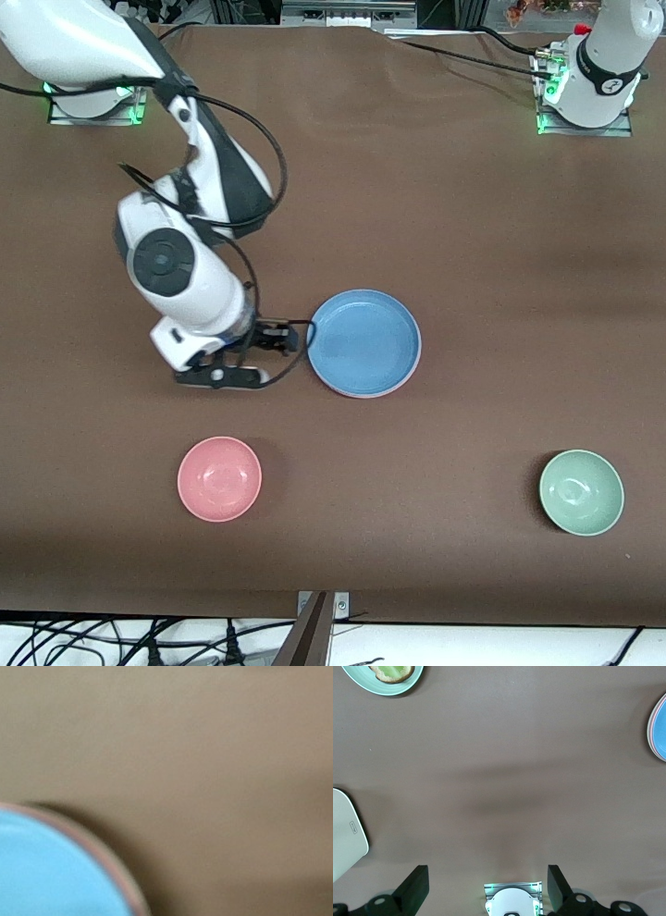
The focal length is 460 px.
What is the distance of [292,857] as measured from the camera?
0.931 feet

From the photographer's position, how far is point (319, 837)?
10.88 inches

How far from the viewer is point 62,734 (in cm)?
32.4

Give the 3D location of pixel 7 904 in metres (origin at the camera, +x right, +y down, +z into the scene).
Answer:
(-0.108, 0.079, 0.340)

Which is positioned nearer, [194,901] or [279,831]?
[279,831]

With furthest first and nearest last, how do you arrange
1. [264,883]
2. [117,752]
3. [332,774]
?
[117,752] → [264,883] → [332,774]

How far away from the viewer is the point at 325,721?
0.27 meters

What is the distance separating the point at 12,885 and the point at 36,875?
0.067 ft

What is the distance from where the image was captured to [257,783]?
0.28 meters

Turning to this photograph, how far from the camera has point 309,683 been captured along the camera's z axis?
0.27m

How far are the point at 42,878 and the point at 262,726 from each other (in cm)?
18.0

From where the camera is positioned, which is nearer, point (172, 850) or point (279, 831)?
point (279, 831)

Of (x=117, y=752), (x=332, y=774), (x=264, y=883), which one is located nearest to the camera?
(x=332, y=774)

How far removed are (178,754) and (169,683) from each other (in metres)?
0.04

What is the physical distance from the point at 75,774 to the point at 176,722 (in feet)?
0.26

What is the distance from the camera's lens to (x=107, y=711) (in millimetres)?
311

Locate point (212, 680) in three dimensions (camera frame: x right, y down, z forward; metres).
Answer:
(0.029, -0.068, 0.285)

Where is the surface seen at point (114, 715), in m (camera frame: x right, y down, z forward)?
(-0.032, -0.049, 0.310)

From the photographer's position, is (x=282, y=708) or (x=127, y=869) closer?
(x=282, y=708)

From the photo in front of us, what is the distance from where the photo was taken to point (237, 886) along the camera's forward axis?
29.8cm

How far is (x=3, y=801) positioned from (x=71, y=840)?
75mm

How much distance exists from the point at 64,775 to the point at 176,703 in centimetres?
9.2

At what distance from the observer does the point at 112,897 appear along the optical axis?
0.976 ft
